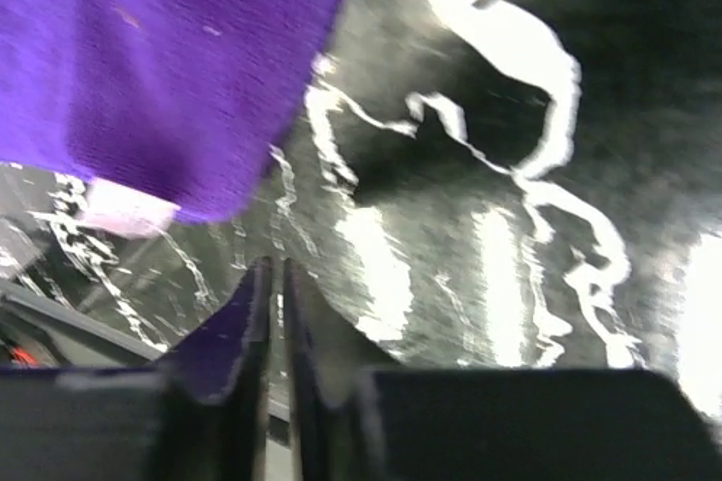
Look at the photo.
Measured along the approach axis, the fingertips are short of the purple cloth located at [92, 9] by 4.7 centimeters.
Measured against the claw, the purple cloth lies left.
